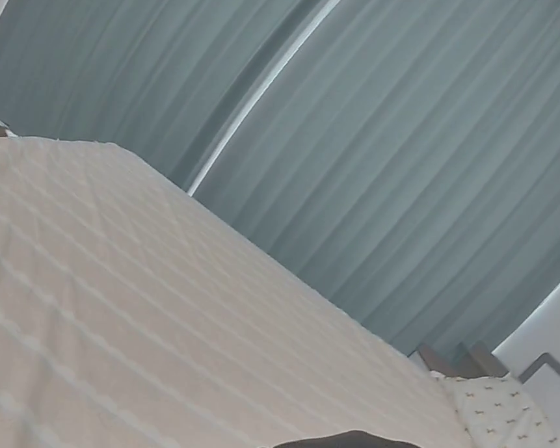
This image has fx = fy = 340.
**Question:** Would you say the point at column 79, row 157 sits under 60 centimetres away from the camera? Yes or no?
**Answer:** No

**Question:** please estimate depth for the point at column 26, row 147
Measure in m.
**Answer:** ~0.684 metres

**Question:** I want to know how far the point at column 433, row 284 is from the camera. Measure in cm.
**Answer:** ~158.2 centimetres

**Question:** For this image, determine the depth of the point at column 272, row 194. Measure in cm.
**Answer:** ~156.3 centimetres

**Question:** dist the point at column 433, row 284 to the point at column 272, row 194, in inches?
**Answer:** ~35.6 inches

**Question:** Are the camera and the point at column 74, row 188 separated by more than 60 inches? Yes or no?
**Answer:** No

